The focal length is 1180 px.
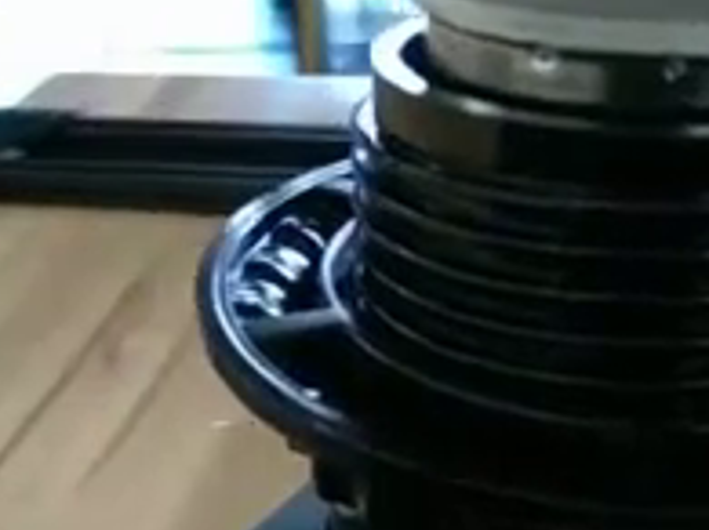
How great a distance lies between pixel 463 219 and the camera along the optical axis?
0.07 m

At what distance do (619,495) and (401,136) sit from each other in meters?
0.03

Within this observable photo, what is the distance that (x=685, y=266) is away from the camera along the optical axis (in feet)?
0.23

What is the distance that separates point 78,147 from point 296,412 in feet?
2.21

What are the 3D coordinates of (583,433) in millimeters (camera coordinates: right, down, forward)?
(14, 11, 72)

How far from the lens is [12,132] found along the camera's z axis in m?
0.74

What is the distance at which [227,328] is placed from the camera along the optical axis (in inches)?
3.35

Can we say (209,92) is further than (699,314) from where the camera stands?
Yes

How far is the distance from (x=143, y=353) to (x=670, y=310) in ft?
1.68

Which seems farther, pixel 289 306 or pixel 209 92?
pixel 209 92

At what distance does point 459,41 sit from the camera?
7.6cm

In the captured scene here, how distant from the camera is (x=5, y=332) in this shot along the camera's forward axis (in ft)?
1.95

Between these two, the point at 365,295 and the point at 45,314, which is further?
the point at 45,314

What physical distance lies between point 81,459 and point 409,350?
450mm

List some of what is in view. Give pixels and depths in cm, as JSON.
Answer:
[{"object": "black socket", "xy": [612, 444], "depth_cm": 7.2}]

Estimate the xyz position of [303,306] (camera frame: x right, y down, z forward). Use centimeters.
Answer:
(-0.4, 0.3, 8.7)

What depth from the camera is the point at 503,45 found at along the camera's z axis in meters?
0.07

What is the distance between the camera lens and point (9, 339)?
0.59 meters
